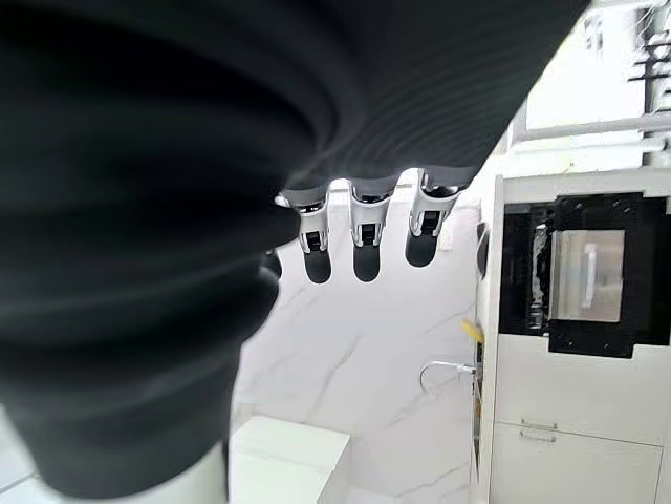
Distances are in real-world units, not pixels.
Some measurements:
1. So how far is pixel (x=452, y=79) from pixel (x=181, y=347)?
74 millimeters
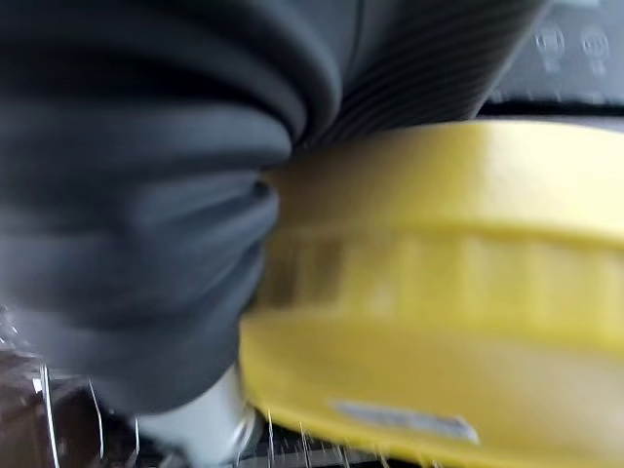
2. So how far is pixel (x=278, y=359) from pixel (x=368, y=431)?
68 millimeters
